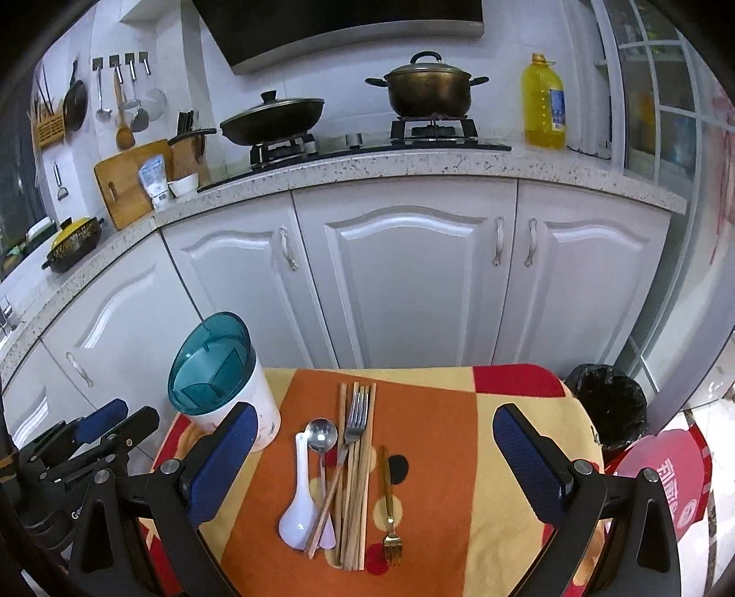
Between the spot at pixel 453,149 and the steel spoon @ 322,436, the object deeper in the scene is the spot at pixel 453,149.
Along the viewing axis, the speckled counter @ 414,166 lies beyond the white soup spoon @ 299,501 by 16.6 cm.
Of the steel fork @ 356,418 and the black bin @ 607,404, the shallower in depth is the steel fork.
The distance between the lens and the small gold fork @ 391,515 is 24.2 cm.
The distance between the lens and the spot at pixel 579,194 is 39.4 cm.
The spot at pixel 398,341 sits deeper in the scene than the white utensil holder @ 221,381, by 43.6 cm.
The distance between the lens and the spot at pixel 157,423 is 15.4 cm.
